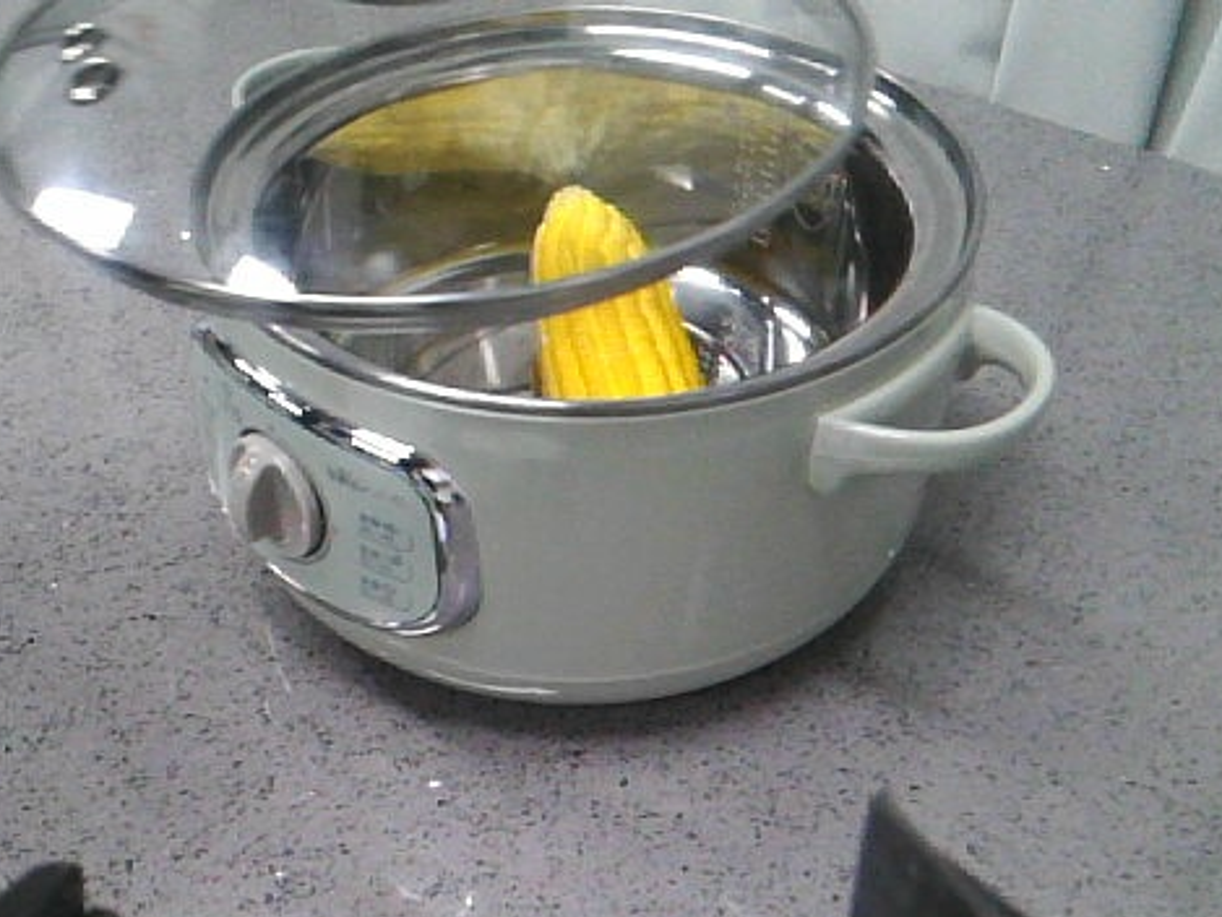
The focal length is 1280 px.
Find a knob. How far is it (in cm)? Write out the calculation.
Position in the image: (277, 509)
Edges: (240, 439), (298, 555)
Apparent size = sqrt((298 - 240)^2 + (555 - 439)^2) = 130 px
Physical size ≈ 3.8 cm
Distance = focal length * physical size / apparent size = 1280 * 3.8 / 130 = 37.4 cm
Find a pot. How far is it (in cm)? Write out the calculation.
Position in the image: (501, 540)
Edges: (274, 570), (994, 310)
Apparent size = sqrt((994 - 274)^2 + (570 - 310)^2) = 766 px
Physical size ≈ 22.1 cm
Distance = focal length * physical size / apparent size = 1280 * 22.1 / 766 = 36.9 cm
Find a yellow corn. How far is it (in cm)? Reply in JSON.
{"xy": [618, 350], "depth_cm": 40.2}
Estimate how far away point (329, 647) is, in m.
0.45
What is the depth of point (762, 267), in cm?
46.8
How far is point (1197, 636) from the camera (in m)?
0.44
